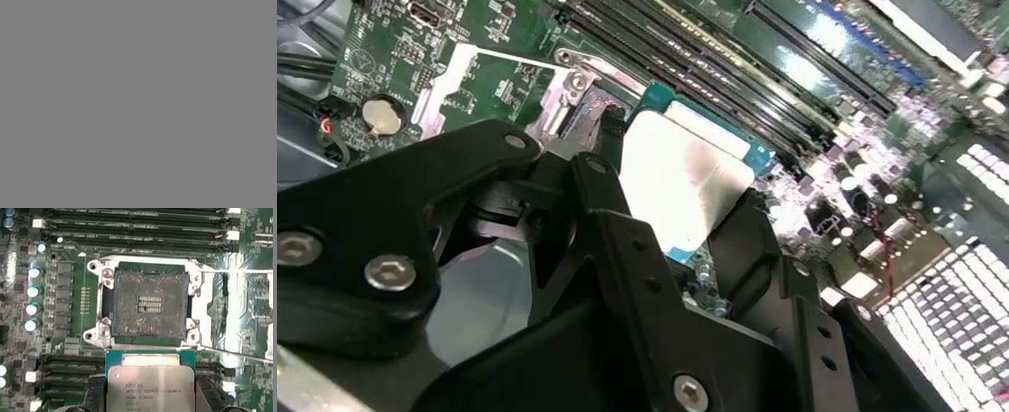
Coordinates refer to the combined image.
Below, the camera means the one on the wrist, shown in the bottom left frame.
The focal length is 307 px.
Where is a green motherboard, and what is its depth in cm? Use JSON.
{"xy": [3, 274], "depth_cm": 24.2}
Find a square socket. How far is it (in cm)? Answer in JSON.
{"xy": [148, 303], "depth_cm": 24.3}
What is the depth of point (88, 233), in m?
0.244
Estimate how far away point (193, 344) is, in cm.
24.1
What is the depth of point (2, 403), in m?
0.239
